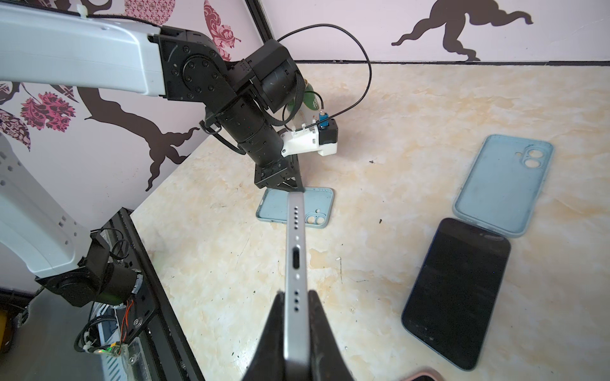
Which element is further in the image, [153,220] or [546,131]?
[153,220]

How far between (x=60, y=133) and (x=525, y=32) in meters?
1.032

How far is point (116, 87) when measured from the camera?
0.226 meters

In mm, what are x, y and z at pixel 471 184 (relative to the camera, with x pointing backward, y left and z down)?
(-307, -252, 2)

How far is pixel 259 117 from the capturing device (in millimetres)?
307

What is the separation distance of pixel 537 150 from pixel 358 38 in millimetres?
482

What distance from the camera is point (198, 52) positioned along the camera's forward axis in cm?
23.2

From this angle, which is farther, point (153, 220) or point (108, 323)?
point (153, 220)

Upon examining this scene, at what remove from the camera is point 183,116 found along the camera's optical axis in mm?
707

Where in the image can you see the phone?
[295, 231]

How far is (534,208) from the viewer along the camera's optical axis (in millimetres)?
265

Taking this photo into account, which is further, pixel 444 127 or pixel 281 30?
pixel 281 30

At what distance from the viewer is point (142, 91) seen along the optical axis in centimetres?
23.5

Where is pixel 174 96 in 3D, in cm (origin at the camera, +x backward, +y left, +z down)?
(-24.5, 14.0, -9.3)

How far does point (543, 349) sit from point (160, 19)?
92.2 centimetres

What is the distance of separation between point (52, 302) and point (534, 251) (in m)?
0.933

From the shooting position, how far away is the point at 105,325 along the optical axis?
41.9 cm

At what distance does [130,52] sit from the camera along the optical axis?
21.4 cm
